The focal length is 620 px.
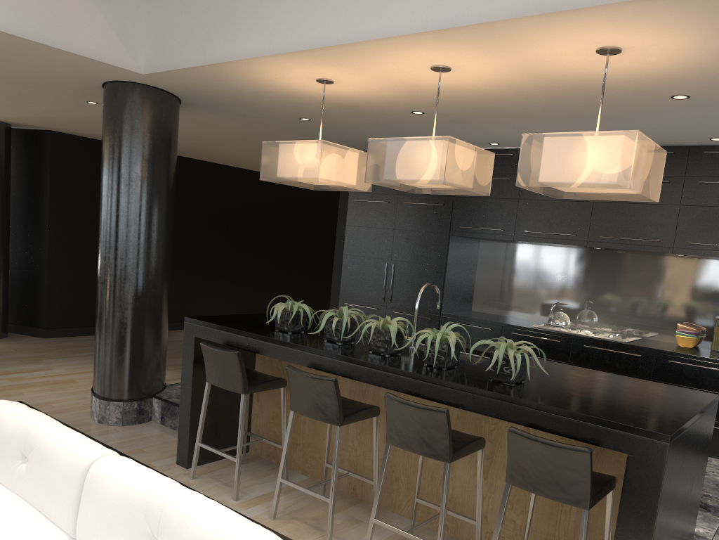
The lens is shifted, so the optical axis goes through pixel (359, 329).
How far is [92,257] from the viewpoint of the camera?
873cm

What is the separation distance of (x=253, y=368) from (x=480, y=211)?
2.95m

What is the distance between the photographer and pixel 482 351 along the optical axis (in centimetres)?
406

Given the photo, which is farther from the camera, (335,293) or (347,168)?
(335,293)

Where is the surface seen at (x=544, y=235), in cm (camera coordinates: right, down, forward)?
(175, -88, 587)

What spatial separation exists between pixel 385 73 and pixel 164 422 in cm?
330

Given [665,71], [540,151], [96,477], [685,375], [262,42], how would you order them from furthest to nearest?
[685,375] > [262,42] > [665,71] > [540,151] > [96,477]

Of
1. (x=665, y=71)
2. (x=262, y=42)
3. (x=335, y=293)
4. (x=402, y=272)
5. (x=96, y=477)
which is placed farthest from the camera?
(x=335, y=293)

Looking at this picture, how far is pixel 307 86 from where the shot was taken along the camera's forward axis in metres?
4.35

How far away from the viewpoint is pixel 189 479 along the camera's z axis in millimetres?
4197

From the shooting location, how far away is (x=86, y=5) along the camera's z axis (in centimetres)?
408

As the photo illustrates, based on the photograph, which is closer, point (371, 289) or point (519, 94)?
point (519, 94)

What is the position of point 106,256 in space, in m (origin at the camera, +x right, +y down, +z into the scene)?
(-2.03, -0.59, 4.98)

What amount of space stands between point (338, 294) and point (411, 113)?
9.72ft

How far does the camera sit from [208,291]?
1041 cm

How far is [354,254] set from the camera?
730cm

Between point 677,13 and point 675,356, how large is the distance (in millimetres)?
3387

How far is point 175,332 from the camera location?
32.0ft

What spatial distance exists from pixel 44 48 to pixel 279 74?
5.02ft

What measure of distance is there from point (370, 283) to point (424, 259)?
775mm

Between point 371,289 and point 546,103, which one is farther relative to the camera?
point 371,289

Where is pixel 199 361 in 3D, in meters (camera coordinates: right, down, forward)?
(-1.11, 0.22, 4.30)

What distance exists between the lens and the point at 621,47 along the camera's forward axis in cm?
298
